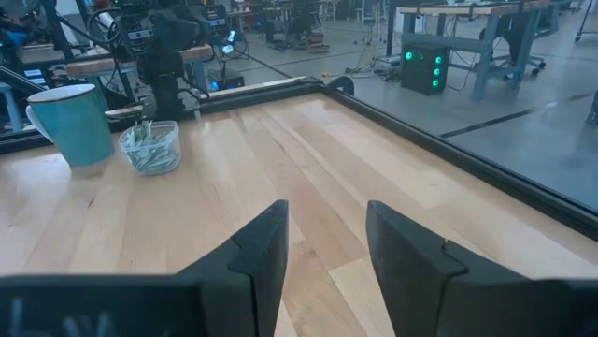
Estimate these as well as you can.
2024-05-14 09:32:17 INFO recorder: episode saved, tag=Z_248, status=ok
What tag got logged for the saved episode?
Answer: Z_248
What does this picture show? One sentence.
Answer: It's a gripper's-eye view of a mostly empty wooden table with a mug and a small clear container on it, in a workshop or lab.
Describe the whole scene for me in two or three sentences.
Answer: A black two-fingered gripper is held over a light wooden table with a dark frame along its edges. A teal mug and a small clear plastic container sit toward the left side. Behind the table is a workshop-like room with workbenches, cables and a dark box showing green lights.
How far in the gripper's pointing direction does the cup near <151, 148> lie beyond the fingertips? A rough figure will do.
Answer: About 0.33 m along the axis.
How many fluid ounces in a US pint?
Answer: A US pint is 16 US fluid ounces.
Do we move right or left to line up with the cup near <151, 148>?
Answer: Left, no doubt.
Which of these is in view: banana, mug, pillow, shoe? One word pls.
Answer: Mug
